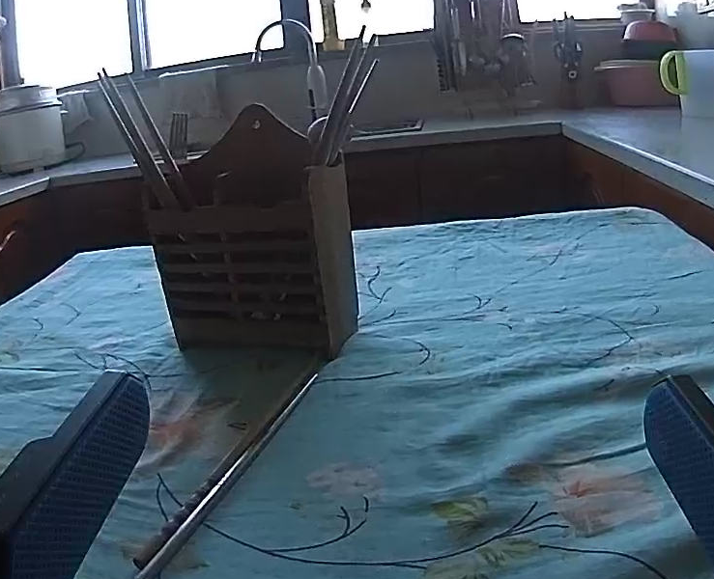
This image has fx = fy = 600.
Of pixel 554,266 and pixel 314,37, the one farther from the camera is pixel 314,37.
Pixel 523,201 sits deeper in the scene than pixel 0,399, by 0.996 meters.
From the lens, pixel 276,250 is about 0.417 meters away.
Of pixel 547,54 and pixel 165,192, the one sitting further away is pixel 547,54.
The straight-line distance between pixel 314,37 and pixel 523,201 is 0.970 meters.
